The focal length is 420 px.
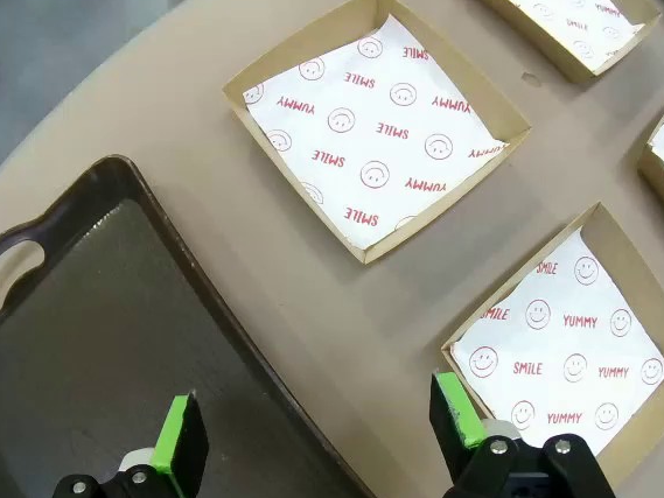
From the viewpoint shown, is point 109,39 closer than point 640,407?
No

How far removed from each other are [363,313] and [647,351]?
0.20 m

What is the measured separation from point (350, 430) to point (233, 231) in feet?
0.46

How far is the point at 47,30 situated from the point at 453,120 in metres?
1.38

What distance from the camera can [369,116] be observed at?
26.0cm

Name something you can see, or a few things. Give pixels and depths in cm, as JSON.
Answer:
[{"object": "brown tray", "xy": [79, 321], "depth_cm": 25.0}]

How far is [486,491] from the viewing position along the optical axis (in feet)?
0.24

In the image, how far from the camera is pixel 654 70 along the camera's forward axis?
0.837 ft

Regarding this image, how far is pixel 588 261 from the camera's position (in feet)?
0.77

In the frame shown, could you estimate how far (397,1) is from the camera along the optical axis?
0.24 m

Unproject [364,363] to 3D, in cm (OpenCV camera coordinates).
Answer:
(1.9, 6.6, 23.6)

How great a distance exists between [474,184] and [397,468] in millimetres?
170

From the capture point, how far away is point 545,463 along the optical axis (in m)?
0.08

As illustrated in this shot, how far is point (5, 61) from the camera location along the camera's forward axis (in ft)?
3.28

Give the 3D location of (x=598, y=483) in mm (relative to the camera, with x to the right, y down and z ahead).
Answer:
(59, 51, 70)

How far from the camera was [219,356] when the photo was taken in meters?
0.24

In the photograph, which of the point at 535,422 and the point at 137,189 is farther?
the point at 137,189
